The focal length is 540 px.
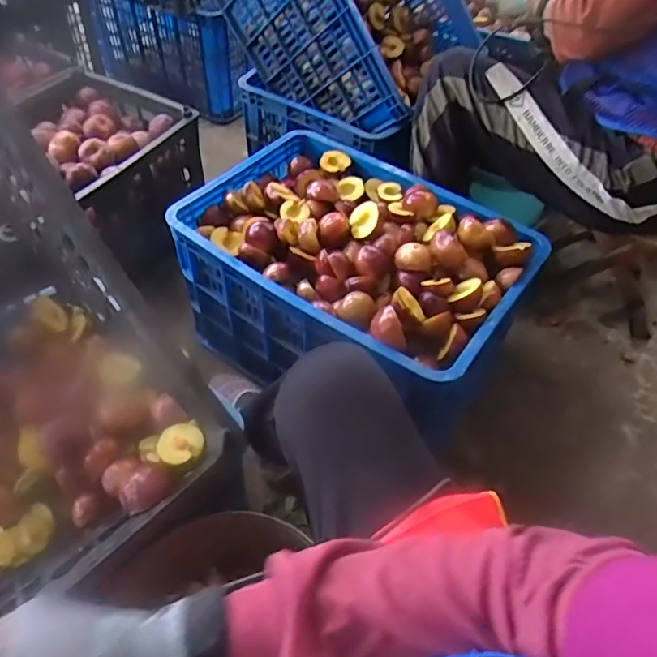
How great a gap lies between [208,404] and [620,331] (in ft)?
3.158

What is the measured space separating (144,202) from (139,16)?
2.329 feet

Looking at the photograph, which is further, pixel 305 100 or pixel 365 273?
pixel 305 100

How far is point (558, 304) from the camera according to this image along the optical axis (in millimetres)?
1187

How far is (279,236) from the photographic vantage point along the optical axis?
87.4cm

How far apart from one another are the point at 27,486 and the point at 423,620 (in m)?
0.534

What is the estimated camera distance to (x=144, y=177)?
1067mm

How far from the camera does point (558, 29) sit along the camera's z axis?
845mm

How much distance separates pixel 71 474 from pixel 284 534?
0.256 metres

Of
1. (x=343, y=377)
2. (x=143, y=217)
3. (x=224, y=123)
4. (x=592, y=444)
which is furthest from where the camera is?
(x=224, y=123)

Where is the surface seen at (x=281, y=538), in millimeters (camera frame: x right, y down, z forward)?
(-51, 229, 593)

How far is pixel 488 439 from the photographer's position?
1002 mm

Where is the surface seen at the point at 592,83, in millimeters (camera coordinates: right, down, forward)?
(428, -398, 880)

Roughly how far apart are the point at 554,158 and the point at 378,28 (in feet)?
1.772

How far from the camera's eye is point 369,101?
1.061 metres

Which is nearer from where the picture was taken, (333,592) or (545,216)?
(333,592)

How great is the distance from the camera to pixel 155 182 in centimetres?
109.8

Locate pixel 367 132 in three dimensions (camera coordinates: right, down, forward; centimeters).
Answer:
(7.9, -39.3, 108.9)

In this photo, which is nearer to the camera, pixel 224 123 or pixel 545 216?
pixel 545 216

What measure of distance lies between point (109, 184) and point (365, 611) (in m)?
0.927

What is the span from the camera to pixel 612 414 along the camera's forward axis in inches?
39.03

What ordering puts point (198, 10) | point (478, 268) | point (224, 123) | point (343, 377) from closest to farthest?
point (343, 377), point (478, 268), point (198, 10), point (224, 123)

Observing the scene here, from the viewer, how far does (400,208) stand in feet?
2.920
